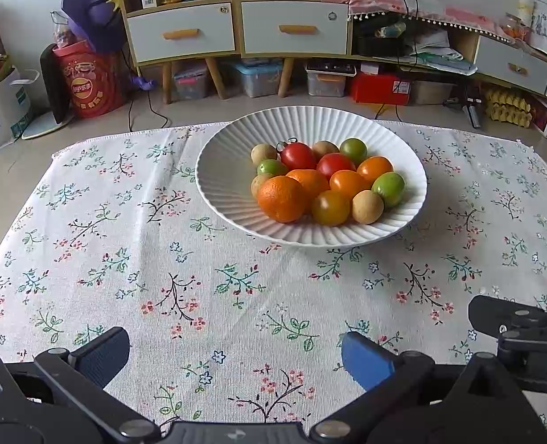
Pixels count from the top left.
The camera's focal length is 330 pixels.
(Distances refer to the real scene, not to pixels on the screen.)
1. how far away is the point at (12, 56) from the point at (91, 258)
~1.622 m
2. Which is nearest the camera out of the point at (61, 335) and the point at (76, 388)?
The point at (76, 388)
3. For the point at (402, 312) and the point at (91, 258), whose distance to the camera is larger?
The point at (91, 258)
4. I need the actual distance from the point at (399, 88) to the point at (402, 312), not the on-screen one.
~1.168 m
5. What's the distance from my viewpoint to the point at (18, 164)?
~1.011 m
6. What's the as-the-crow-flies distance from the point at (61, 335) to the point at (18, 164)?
~1.190 m
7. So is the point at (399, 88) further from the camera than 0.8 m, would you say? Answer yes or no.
Yes
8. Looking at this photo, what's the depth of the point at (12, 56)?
~1.101 m
